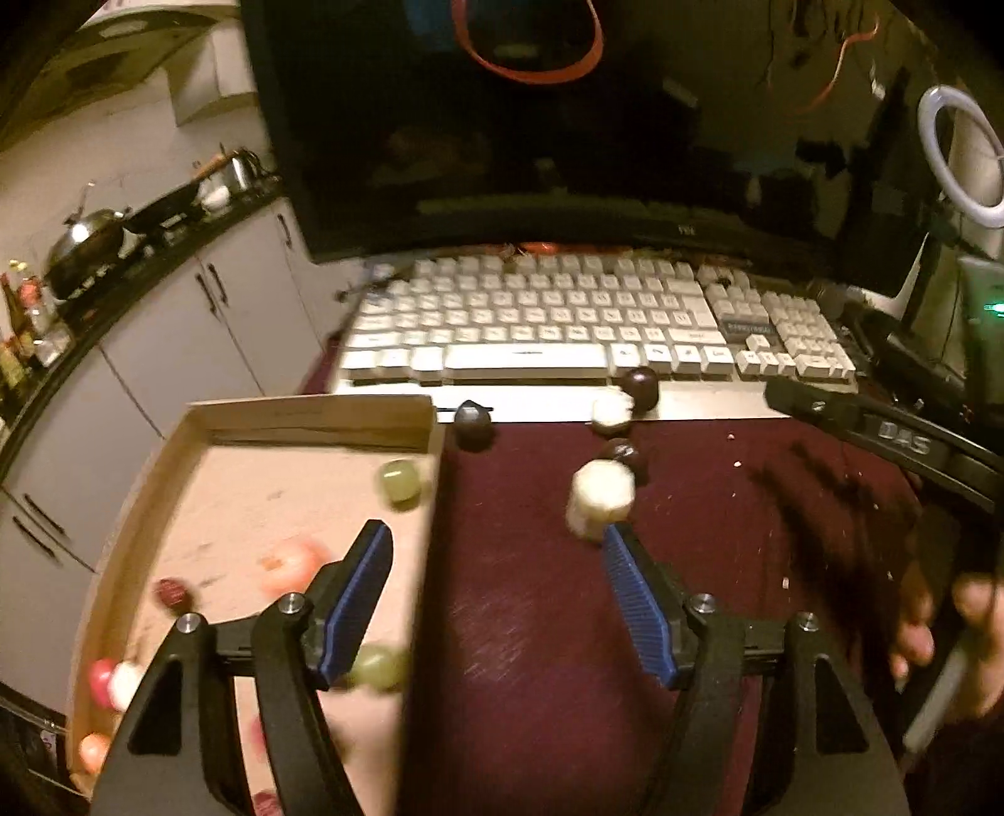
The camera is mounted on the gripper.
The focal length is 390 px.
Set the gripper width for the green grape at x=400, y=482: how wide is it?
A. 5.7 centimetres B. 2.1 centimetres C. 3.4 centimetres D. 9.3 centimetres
B

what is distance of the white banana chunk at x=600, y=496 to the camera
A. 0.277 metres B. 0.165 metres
B

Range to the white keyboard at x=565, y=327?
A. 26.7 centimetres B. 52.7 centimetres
A

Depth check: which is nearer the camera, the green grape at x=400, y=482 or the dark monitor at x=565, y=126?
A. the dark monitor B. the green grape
B

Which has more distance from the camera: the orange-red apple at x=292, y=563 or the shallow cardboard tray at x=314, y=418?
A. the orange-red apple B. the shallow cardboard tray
B

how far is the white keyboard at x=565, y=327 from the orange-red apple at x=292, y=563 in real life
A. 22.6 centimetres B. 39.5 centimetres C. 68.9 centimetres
A

